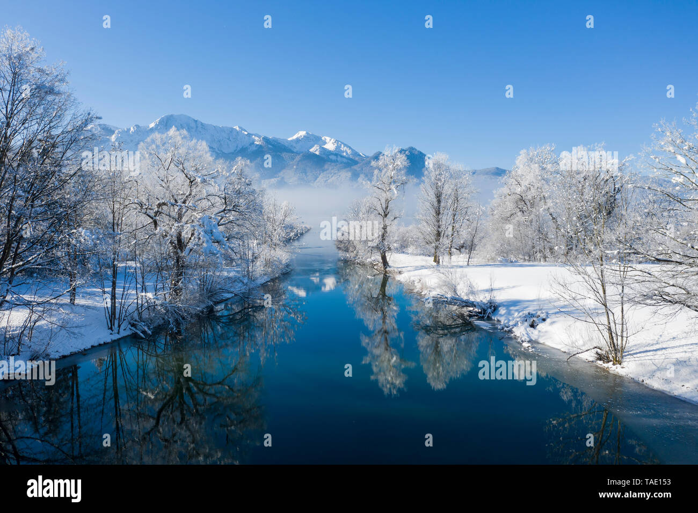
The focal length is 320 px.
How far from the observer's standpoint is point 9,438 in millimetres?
8211

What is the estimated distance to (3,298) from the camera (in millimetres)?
10750

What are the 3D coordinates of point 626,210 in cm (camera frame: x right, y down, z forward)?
(843, -141, 980)

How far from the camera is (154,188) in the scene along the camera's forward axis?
1925 cm

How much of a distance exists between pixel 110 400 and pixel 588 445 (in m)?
14.1

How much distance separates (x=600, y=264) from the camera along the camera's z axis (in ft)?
36.2

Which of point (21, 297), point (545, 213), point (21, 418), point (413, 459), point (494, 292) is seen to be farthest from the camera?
point (545, 213)

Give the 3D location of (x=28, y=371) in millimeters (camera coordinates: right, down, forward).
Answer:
(-11450, 4117, 11539)

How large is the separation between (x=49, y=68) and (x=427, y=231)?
2955cm

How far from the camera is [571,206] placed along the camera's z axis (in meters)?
11.0

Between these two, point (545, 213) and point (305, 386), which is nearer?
point (305, 386)

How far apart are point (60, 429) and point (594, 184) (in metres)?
17.6

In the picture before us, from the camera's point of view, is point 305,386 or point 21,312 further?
point 21,312

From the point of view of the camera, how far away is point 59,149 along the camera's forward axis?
11.3 m

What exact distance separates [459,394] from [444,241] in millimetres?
23363

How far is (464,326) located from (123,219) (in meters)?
19.2

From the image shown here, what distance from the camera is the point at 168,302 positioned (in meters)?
16.6

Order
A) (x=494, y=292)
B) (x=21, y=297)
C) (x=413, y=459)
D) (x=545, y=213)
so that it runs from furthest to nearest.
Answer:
(x=545, y=213), (x=494, y=292), (x=21, y=297), (x=413, y=459)

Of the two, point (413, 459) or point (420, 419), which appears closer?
point (413, 459)

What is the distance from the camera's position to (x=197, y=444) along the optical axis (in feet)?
27.5

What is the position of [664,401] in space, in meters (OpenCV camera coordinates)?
(9.16, 4.21, 9.35)

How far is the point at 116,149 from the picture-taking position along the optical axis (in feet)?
49.1

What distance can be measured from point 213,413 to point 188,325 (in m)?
9.22
